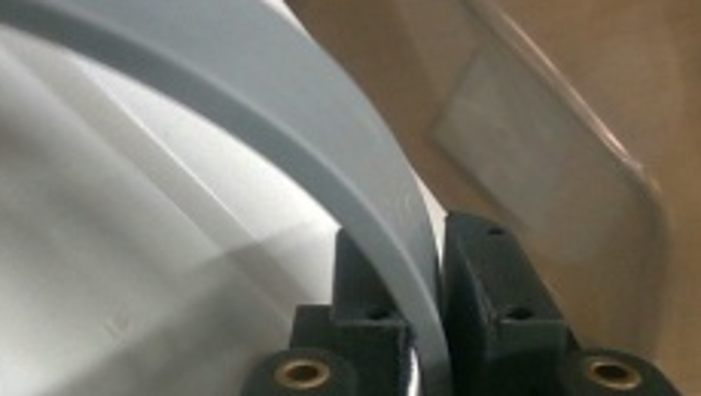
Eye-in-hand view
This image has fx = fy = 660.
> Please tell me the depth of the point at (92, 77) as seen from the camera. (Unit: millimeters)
126
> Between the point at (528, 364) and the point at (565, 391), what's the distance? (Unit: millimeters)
7
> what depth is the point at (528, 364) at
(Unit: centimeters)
7.3
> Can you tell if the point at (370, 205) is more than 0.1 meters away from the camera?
no
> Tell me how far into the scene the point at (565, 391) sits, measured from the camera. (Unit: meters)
0.067
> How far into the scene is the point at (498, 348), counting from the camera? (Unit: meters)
0.073
